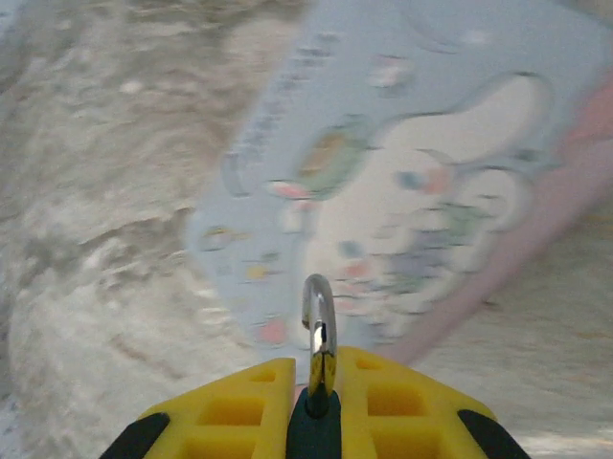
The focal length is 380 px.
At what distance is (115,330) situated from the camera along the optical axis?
39.1 centimetres

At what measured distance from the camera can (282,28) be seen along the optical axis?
0.26 meters

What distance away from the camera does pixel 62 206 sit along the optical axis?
0.46 m

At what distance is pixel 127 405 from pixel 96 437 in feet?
0.28

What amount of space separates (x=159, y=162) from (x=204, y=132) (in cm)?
6.6

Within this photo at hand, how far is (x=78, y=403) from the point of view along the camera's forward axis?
1.447 feet

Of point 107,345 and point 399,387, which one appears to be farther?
point 107,345

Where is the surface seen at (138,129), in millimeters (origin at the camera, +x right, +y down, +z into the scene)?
(-165, -97, 361)

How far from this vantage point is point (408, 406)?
0.07 metres

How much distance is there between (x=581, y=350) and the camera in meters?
0.16

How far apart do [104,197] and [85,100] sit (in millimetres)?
119

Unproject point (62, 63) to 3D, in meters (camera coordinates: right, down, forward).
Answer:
(-0.301, -0.203, 0.453)

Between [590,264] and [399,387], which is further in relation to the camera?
[590,264]

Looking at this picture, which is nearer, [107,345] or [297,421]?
[297,421]

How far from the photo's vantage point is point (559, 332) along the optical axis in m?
0.17

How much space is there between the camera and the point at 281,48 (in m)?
0.26

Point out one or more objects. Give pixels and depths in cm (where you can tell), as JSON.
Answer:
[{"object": "pale blue cartoon tin", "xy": [412, 163]}, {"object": "padlock", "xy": [315, 428], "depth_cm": 6.1}]

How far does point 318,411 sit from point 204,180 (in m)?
0.27
